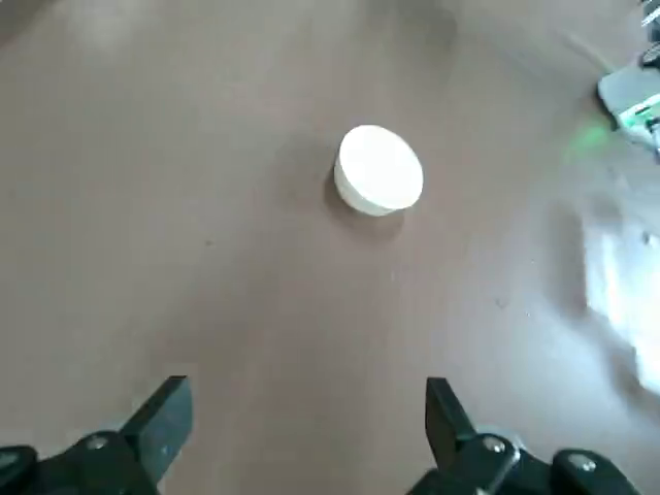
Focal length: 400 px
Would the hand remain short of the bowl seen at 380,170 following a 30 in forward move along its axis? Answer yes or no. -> no
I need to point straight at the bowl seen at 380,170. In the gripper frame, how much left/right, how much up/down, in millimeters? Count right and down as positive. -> (64, -110)
